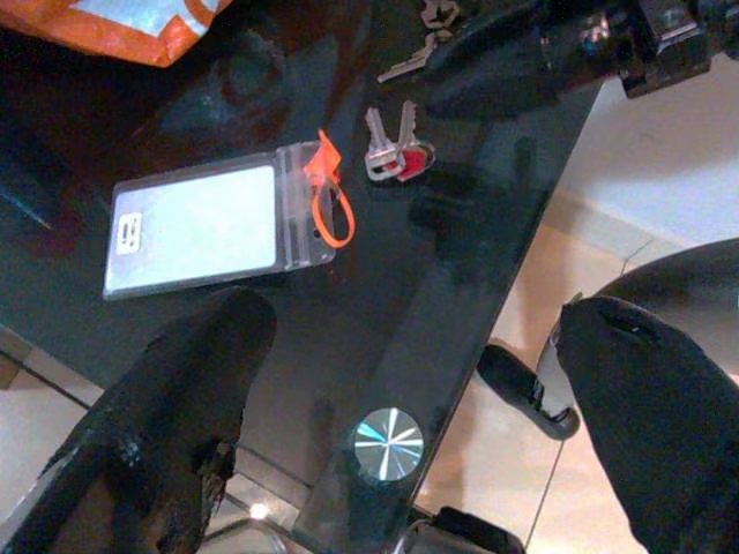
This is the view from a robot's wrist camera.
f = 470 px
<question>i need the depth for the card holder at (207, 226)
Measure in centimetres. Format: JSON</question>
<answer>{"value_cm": 22.3}</answer>
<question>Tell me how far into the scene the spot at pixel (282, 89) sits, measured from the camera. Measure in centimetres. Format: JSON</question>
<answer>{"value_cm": 27.1}</answer>
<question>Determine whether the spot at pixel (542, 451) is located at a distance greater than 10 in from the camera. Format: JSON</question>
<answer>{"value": true}</answer>
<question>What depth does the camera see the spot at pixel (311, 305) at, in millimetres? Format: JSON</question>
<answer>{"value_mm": 229}</answer>
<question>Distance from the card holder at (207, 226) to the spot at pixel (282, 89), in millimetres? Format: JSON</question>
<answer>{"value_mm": 102}</answer>
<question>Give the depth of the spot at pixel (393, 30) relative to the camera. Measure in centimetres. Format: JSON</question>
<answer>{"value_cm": 28.3}</answer>
